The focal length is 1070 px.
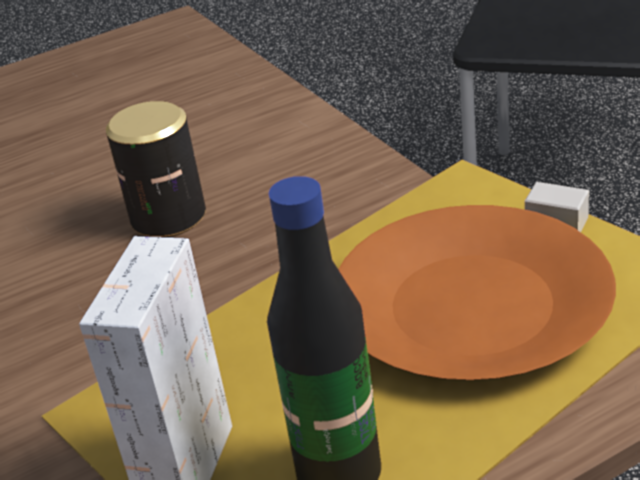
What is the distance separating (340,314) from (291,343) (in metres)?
0.034

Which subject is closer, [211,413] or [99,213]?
[211,413]

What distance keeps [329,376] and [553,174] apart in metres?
2.070

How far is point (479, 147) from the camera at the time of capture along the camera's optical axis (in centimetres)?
277.9

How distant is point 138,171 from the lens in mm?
968

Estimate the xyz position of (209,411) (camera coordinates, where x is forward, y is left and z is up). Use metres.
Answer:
(0.745, 0.077, -0.119)

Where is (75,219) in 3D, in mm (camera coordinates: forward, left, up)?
(1060, 241, 20)

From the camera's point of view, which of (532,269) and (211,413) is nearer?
(211,413)

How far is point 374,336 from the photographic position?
834 millimetres

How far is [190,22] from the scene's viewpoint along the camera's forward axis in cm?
142.8

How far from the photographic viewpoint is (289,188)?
24.30 inches

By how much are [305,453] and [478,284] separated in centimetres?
25.5

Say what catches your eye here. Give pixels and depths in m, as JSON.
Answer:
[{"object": "box", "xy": [158, 363], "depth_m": 0.656}, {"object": "can", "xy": [156, 168], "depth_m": 0.967}]

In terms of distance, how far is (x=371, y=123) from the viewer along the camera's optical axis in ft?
9.681

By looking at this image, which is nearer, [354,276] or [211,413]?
[211,413]

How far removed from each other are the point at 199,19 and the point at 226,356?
2.287 feet

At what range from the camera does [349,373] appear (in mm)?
664

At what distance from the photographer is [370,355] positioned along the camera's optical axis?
83.9 cm
